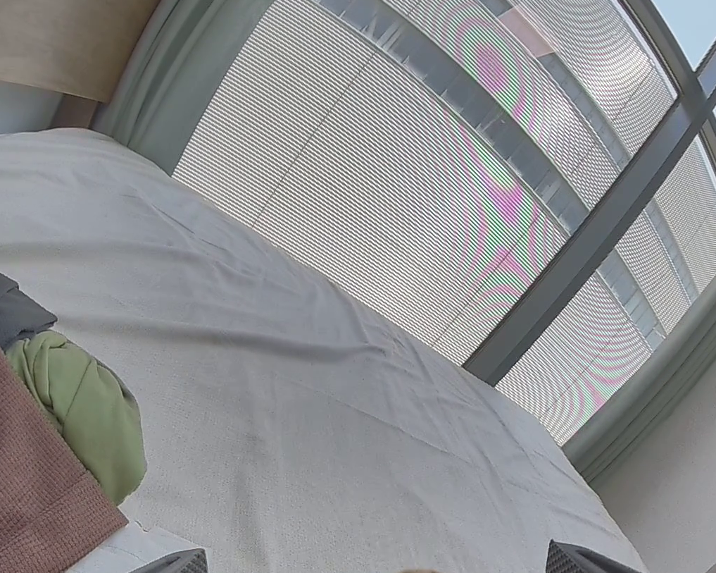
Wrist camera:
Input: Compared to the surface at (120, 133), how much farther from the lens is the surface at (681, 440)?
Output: 499 millimetres
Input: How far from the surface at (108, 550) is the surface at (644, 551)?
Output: 2244 millimetres
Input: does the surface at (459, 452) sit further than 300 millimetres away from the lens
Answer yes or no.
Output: yes
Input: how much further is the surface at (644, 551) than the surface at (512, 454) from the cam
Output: 431 millimetres
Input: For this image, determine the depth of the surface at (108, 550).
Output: 131 millimetres
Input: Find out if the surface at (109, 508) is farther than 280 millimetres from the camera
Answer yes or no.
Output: no
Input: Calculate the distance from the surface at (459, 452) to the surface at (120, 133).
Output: 1149 millimetres
